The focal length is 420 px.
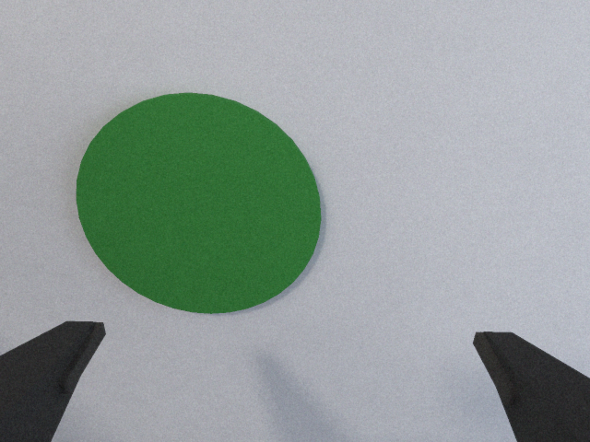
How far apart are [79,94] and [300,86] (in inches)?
3.12

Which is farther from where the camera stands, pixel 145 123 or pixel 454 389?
pixel 454 389

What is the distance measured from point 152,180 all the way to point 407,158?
9.9cm

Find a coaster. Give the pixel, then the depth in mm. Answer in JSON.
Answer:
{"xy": [198, 203], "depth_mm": 167}

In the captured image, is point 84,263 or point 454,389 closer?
point 84,263

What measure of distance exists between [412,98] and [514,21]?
40 millimetres

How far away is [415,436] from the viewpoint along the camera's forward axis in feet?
0.781

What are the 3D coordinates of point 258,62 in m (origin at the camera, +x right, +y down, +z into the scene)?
(-0.013, -0.055, 0.147)

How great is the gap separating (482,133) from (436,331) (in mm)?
97

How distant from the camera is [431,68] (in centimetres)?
14.8

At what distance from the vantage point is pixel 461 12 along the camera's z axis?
0.457ft

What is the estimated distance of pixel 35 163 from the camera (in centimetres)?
16.4

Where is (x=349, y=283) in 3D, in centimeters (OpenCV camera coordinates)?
(2.5, 2.8, 19.0)

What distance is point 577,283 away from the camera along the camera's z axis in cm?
18.9

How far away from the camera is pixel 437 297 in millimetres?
193

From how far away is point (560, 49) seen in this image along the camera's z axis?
0.144m

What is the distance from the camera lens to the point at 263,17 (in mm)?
140

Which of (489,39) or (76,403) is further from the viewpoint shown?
(76,403)
